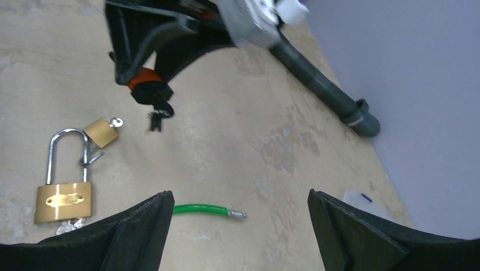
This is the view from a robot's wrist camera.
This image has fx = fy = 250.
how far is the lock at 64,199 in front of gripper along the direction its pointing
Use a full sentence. Ignoring sideways offset, the lock at 64,199 is ahead of the fingertips along the gripper's pointing direction by 9.1 centimeters.
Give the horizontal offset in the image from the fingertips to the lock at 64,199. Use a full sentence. The left/right displacement of the lock at 64,199 relative to the tool tip is 21.9 centimeters to the left.
